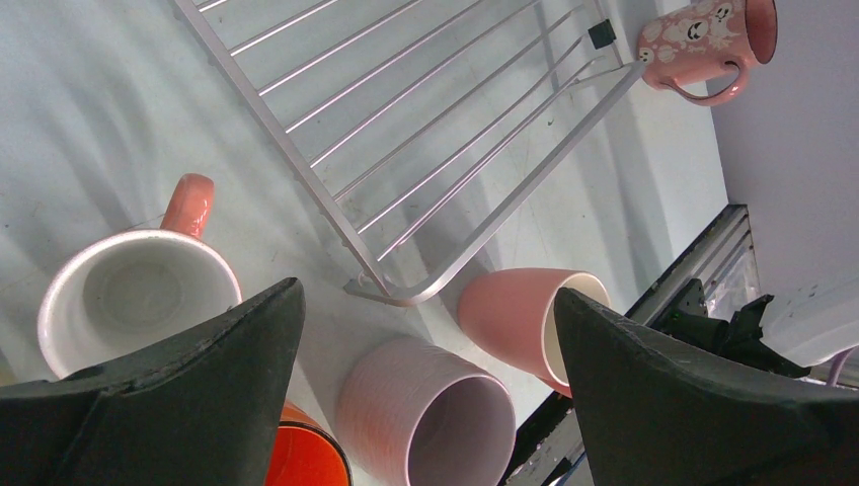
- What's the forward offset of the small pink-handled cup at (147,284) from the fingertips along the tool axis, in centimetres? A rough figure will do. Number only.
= 5
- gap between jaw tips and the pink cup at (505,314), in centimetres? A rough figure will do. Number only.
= 18
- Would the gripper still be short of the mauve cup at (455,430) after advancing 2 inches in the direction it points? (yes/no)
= no
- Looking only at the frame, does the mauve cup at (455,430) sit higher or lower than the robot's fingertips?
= lower
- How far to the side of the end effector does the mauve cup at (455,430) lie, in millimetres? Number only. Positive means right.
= +20
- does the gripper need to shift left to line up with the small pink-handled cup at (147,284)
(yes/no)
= yes
